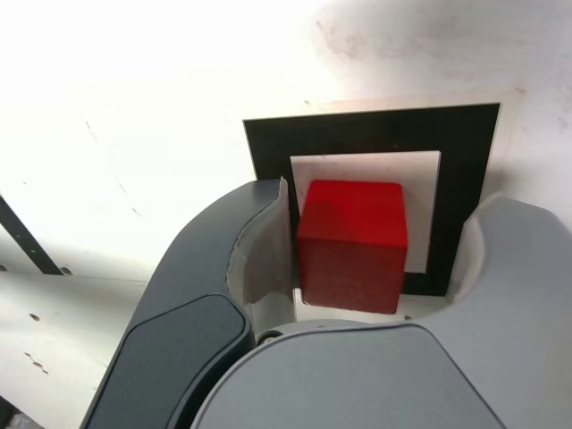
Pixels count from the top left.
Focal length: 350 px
Q1. Depth of pixel 228,151 from the viewer?
A1. ~15.9 cm

Q2. What's nearer the camera in this picture, pixel 394,67 or pixel 58,138?
A2. pixel 394,67

Q3. how far apart pixel 199,17 and pixel 58,138
A3. ~10.3 cm

Q4. Please report the distance between the lens and pixel 540,164.
A4. ~13.2 cm

